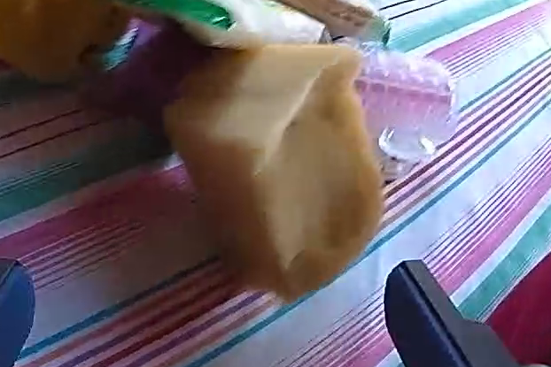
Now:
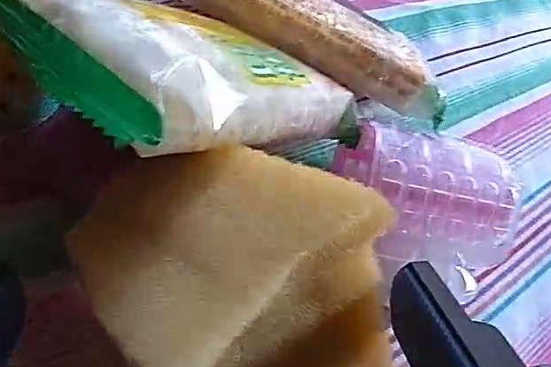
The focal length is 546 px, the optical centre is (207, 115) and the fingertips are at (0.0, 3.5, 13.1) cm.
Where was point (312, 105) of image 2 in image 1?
[301, 28]
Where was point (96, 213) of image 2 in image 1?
[180, 96]
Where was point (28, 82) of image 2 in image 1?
[122, 26]
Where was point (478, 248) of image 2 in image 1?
[432, 126]
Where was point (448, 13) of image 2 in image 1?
out of view
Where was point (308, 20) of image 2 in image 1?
out of view
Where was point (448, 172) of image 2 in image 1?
[399, 71]
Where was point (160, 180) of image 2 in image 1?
[221, 66]
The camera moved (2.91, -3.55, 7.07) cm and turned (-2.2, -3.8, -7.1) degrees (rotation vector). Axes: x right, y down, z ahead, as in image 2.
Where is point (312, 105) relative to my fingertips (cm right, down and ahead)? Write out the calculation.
In image 1: (301, 28)
Lens distortion: small
Without the rotation = (301, 28) rotated by (2.2, 3.8, 7.1) degrees = (351, 20)
Shift in y = 20 - 105 = -85 px
Pixels from centre = 20 - 115 = -95 px
Depth = (focal length * move down - pixels from centre * move ahead) / shift = (546 * (-3.55) - (-95) * 7.07) / (-85) = (-1938.3 - (-671.65)) / (-85) = -1266.65 / (-85) = 14.9 cm
Right of the camera = (x - centre x) * depth / focal length = (312 - 207) * 14.9 / 546 = 2.9 cm
Down from the camera = (y - centre y) * depth / focal length = (105 - 115) * 14.9 / 546 = -0.3 cm
From the fingertips = (right, down, depth) - fingertips = (2.9, -0.3, 14.9) - (0.0, 3.5, 13.1) = (2.9, -3.8, 1.8) cm
Would the fingertips close on that exact spot? no
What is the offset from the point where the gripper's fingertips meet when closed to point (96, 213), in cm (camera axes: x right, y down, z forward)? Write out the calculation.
In image 1: (180, 96)
Lens distortion: small
Without the rotation = (180, 96) rotated by (2.2, 3.8, 7.1) degrees = (220, 74)
Shift in y = 74 - 213 = -139 px
Pixels from centre = 74 - 115 = -41 px
Depth = (focal length * move down - pixels from centre * move ahead) / shift = (546 * (-3.55) - (-41) * 7.07) / (-139) = (-1938.3 - (-289.87)) / (-139) = -1648.43 / (-139) = 11.9 cm
Right of the camera = (x - centre x) * depth / focal length = (96 - 207) * 11.9 / 546 = -2.4 cm
Down from the camera = (y - centre y) * depth / focal length = (213 - 115) * 11.9 / 546 = 2.1 cm
From the fingertips = (right, down, depth) - fingertips = (-2.4, 2.1, 11.9) - (0.0, 3.5, 13.1) = (-2.4, -1.4, -1.2) cm
Would the fingertips close on that exact spot? maybe
